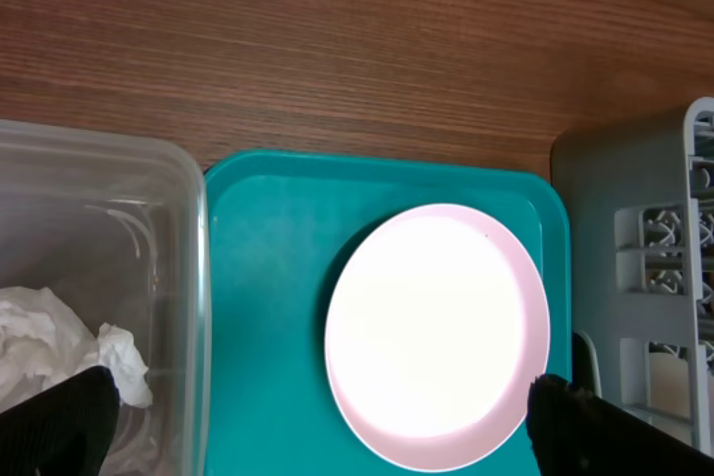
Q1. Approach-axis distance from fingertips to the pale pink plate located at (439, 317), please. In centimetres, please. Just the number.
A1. 19.5

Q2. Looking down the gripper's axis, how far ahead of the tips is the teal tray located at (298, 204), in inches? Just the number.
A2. 8.1

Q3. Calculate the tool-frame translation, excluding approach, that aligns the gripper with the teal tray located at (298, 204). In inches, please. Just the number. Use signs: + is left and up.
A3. 0.7, -1.5

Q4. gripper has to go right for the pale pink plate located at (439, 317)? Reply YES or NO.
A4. YES

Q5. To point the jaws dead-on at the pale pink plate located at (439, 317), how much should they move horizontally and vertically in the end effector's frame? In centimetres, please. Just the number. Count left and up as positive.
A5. -8.7, -12.4

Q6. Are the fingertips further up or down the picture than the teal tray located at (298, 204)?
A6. down

